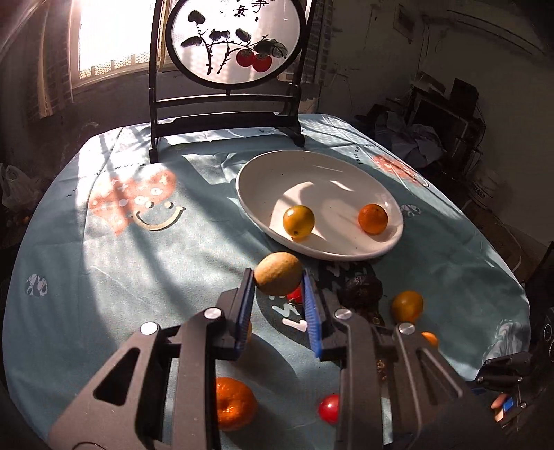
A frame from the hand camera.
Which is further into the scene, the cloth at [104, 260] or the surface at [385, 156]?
surface at [385, 156]
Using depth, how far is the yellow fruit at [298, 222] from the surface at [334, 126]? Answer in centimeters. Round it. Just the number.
54
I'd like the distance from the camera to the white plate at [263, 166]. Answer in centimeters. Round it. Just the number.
35
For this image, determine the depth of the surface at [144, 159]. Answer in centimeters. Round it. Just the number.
36
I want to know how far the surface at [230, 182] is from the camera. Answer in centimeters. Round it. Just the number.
34
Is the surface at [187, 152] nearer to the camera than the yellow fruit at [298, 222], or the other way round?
yellow fruit at [298, 222]
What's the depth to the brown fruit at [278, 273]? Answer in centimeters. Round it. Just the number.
11
